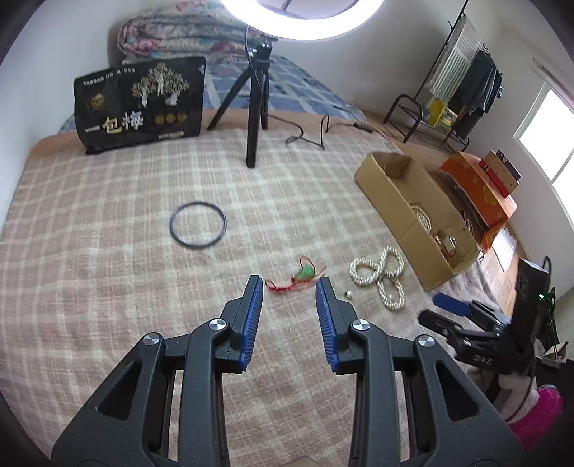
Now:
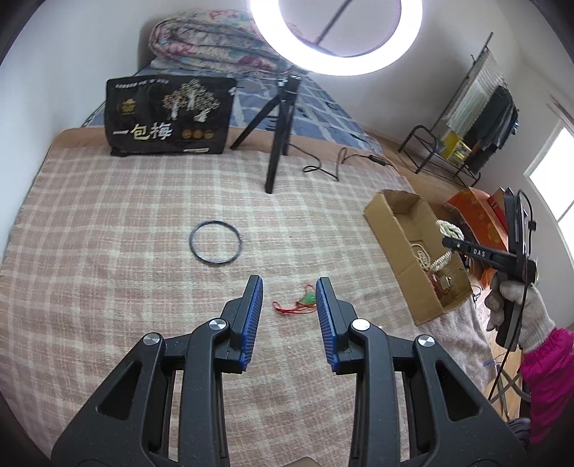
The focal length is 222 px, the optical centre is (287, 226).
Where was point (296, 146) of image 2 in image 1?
[275, 116]
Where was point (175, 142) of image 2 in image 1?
[148, 130]
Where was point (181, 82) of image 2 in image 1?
[148, 68]
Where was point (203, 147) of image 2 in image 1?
[177, 130]
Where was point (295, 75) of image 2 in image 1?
[265, 43]
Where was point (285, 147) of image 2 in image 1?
[263, 119]
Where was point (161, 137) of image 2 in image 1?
[134, 126]
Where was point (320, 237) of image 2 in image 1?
[311, 207]
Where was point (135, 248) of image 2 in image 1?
[114, 242]
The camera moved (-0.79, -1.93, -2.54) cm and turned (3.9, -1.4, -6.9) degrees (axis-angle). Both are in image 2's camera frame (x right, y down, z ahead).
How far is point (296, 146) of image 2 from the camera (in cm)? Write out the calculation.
In image 1: (275, 116)
Lens distortion: too large to triangulate
Depth by eye ≈ 50.5 cm
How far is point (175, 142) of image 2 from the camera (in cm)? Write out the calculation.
In image 1: (148, 130)
Lens distortion: too large to triangulate
Depth by eye ≈ 33.3 cm
